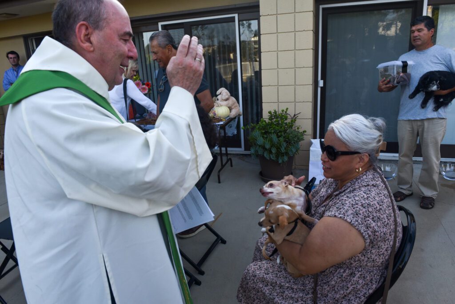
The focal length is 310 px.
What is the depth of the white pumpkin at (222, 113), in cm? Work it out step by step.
Opposite edges: (213, 111), (230, 111)
True size ≈ 24.1 cm
Size in pixels = 230 − 213 = 17 px
Distance = focal length × true size ÷ size in pixels = 310 × 24.1 ÷ 17 = 439.5 cm
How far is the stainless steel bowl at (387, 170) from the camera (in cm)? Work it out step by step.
Opposite edges: (378, 166), (397, 166)
True size ≈ 26.3 cm
Size in pixels = 397 − 378 = 19 px
Distance = focal length × true size ÷ size in pixels = 310 × 26.3 ÷ 19 = 429.1 cm
